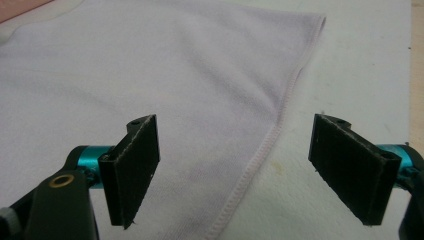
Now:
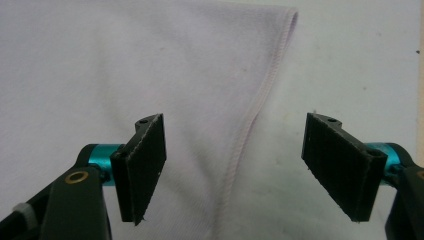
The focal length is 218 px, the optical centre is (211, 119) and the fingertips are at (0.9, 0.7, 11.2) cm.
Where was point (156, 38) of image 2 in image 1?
[223, 28]
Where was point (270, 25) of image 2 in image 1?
[306, 24]
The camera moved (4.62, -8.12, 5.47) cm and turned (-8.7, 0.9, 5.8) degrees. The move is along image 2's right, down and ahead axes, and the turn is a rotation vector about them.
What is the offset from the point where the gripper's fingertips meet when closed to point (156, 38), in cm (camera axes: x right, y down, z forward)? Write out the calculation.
Same point in image 1: (223, 28)
Lens distortion: small
With the camera's turn undone = (223, 28) rotated by (8.7, -0.9, -5.8) degrees = (209, -14)
Disparity in x = 209 - 156 = 53 px
Pixels from centre = 209 - 211 = -2 px
Depth = (focal length * move right - pixels from centre * move ahead) / disparity = (218 * 4.62 - (-2) * 5.47) / 53 = (1007.16 - (-10.94)) / 53 = 1018.1 / 53 = 19.2 cm
Right of the camera = (x - centre x) * depth / focal length = (156 - 211) * 19.2 / 218 = -4.8 cm
Down from the camera = (y - centre y) * depth / focal length = (38 - 119) * 19.2 / 218 = -7.1 cm
From the fingertips = (right, down, depth) - fingertips = (-4.8, -7.1, 19.2) - (0.9, 0.7, 11.2) = (-5.7, -7.8, 8.0) cm
Would closing now pinch that exact spot? no
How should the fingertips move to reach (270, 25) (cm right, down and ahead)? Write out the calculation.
Same point in image 1: (306, 24)
Lens distortion: small
With the camera's turn undone = (306, 24) rotated by (8.7, -0.9, -5.8) degrees = (297, -28)
Disparity in y = -28 - 25 = -53 px
Pixels from centre = -28 - 119 = -147 px
Depth = (focal length * move down - pixels from centre * move ahead) / disparity = (218 * (-8.12) - (-147) * 5.47) / (-53) = (-1770.16 - (-804.09)) / (-53) = -966.07 / (-53) = 18.2 cm
Right of the camera = (x - centre x) * depth / focal length = (270 - 211) * 18.2 / 218 = 4.9 cm
Down from the camera = (y - centre y) * depth / focal length = (25 - 119) * 18.2 / 218 = -7.8 cm
From the fingertips = (right, down, depth) - fingertips = (4.9, -7.8, 18.2) - (0.9, 0.7, 11.2) = (4.0, -8.5, 7.0) cm
Would closing now pinch that exact spot? no
